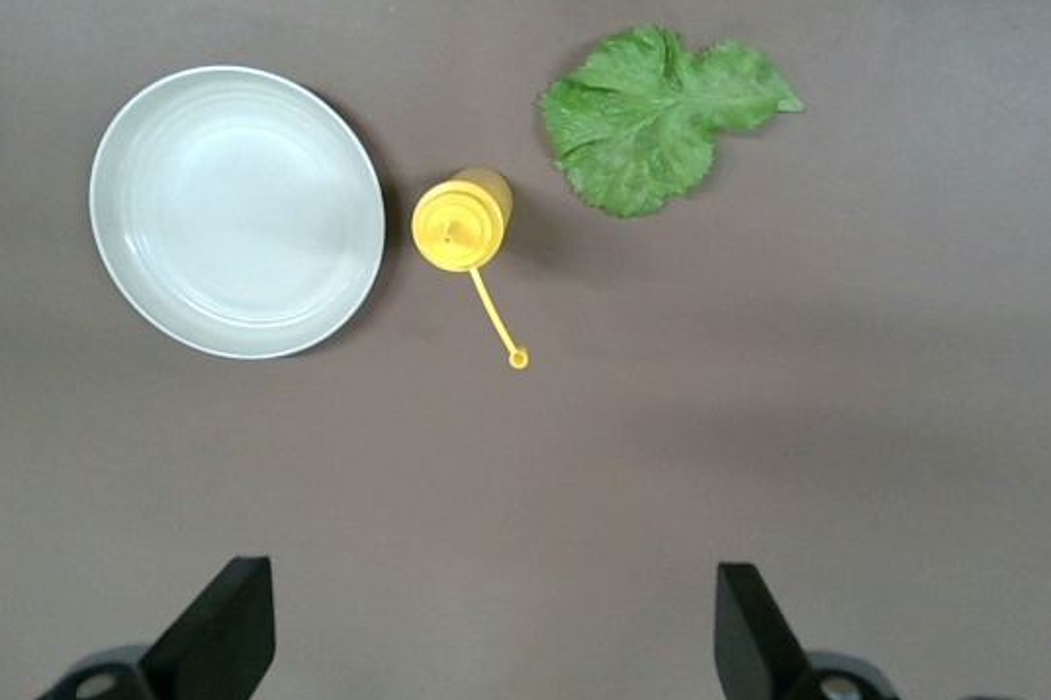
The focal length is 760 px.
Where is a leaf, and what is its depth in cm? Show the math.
Pixel: (635, 120)
Edge pixels: (567, 173), (742, 45)
Size in pixels = √((742 − 567)² + (173 − 45)²) = 217 px
Physical size ≈ 14.3 cm
Depth = focal length × physical size ÷ size in pixels = 760 × 14.3 ÷ 217 = 50.1 cm
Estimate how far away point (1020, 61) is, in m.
0.505
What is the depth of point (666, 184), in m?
0.518
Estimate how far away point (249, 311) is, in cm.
53.9
